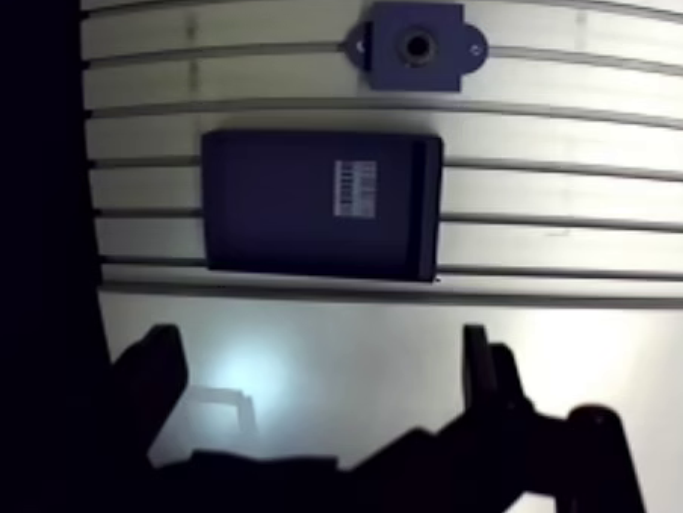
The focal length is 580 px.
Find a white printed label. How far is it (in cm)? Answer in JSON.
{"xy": [352, 171], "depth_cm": 50.0}
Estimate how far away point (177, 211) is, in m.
0.52
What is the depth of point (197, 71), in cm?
47.4
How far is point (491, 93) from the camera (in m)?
0.48
